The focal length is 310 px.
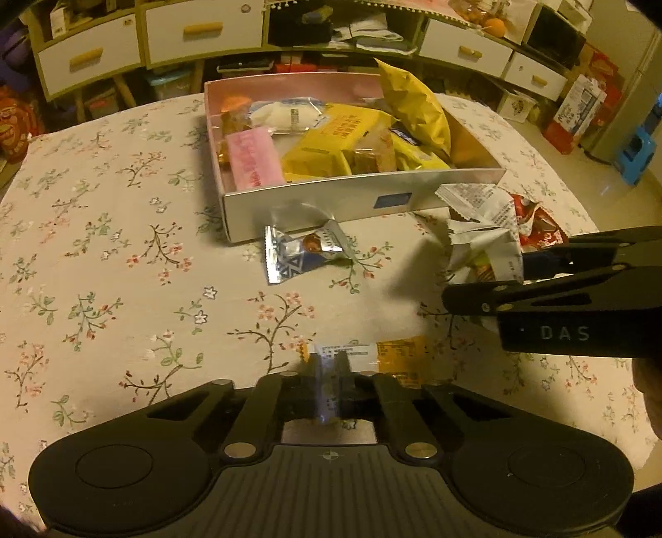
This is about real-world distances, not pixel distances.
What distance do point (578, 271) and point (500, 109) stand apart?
149.8cm

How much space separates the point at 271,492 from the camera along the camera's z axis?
4.8 centimetres

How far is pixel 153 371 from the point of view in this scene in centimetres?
16.3

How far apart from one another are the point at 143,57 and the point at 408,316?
1.059 metres

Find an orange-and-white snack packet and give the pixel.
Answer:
[372,355]

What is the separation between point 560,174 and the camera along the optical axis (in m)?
1.071

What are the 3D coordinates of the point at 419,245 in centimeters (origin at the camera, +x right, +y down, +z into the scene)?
(6.9, -3.2, 23.6)

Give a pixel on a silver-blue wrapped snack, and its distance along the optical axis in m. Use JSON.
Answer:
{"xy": [298, 252], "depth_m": 0.200}

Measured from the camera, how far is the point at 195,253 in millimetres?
208

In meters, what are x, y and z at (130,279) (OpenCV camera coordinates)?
(-0.146, -0.005, 0.190)

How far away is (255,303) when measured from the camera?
7.72 inches

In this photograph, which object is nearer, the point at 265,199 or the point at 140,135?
the point at 265,199

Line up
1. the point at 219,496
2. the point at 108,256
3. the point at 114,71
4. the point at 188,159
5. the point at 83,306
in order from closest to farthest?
the point at 219,496
the point at 83,306
the point at 108,256
the point at 188,159
the point at 114,71

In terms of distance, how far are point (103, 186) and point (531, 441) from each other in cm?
34.8

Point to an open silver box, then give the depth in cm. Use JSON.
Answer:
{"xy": [331, 203], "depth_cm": 21.1}

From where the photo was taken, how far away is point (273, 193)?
7.25 inches

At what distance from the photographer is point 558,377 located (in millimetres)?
192

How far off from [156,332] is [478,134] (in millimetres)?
457

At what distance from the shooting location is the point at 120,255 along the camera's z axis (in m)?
0.198

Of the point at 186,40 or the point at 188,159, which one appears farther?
the point at 186,40
